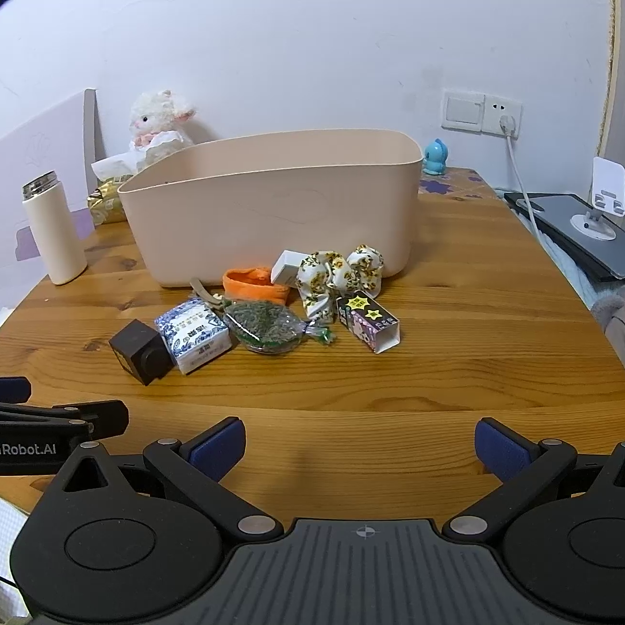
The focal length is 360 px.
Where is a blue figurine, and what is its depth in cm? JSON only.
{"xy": [435, 155], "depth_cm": 60.3}
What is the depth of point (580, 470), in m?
0.078
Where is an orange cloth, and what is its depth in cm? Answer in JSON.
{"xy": [240, 283], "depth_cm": 29.4}
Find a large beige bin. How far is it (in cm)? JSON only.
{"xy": [216, 207], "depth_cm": 26.7}
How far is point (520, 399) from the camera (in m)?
0.237
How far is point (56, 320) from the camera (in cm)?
30.9
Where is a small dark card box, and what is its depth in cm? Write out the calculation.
Location: (366, 319)
Edge pixels: (341, 296), (396, 344)
Size in the image = √((396 - 341)² + (344 - 296)²) = 73 px
Physical size ≈ 5.8 cm
Depth = focal length · physical size / size in the image = 360 · 5.8 / 73 = 28.6 cm
